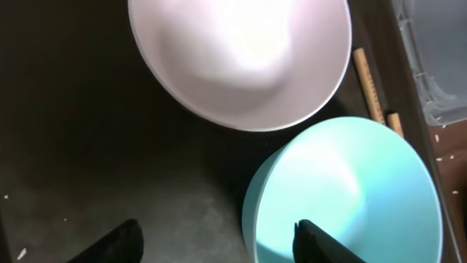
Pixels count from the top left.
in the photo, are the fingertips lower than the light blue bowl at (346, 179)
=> yes
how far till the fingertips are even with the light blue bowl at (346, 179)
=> 0.088 metres
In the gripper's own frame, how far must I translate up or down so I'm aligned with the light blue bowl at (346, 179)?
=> down: 0.035 metres
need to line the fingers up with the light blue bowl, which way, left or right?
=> right
